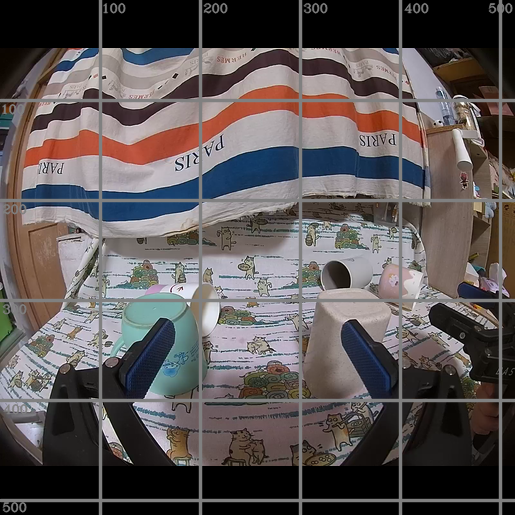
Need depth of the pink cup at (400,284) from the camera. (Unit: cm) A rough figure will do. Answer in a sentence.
The pink cup at (400,284) appears at a camera distance of 32 centimeters.
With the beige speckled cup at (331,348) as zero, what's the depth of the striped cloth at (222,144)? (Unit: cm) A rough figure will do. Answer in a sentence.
The distance from the camera to the striped cloth at (222,144) exceeds that to the beige speckled cup at (331,348) by 17 centimeters.
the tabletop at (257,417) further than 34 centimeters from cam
no
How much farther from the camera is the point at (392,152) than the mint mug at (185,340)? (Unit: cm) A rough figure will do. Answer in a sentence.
With the mint mug at (185,340) set to zero depth, the point at (392,152) sits at 19 centimeters.
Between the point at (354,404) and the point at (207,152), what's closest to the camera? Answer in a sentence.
Between the point at (354,404) and the point at (207,152), the one closer to the camera is the point at (354,404).
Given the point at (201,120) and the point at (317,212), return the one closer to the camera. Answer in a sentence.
Between the point at (201,120) and the point at (317,212), the one that comes first in depth is the point at (201,120).
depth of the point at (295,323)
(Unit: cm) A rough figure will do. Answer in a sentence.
The point at (295,323) has a depth from the camera of 31 centimeters.
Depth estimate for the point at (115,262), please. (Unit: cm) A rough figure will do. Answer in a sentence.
The point at (115,262) sits 39 centimeters from the camera.
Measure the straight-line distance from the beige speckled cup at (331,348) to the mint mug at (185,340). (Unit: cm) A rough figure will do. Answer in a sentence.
distance from the beige speckled cup at (331,348) to the mint mug at (185,340) is roughly 13 centimeters
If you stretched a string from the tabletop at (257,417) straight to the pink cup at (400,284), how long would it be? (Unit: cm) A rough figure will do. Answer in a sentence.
The segment joining the tabletop at (257,417) and the pink cup at (400,284) has a length of 35 centimeters.
